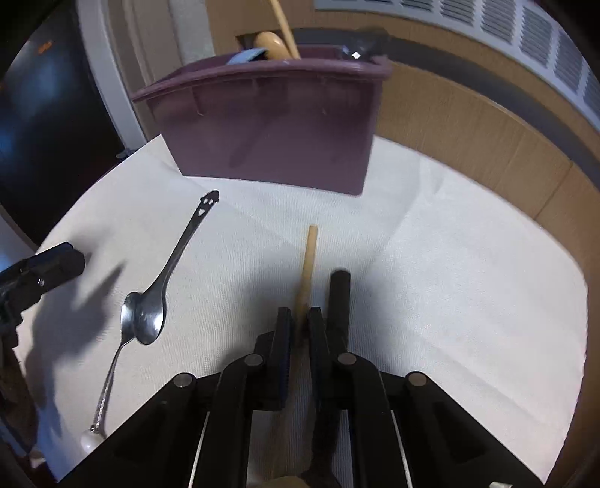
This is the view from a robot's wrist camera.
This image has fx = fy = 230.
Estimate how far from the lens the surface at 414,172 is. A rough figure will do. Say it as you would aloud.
eight inches
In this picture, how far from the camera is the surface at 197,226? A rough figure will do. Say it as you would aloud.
seven inches
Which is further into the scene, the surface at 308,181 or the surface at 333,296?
the surface at 308,181
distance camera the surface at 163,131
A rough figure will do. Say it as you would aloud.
six inches
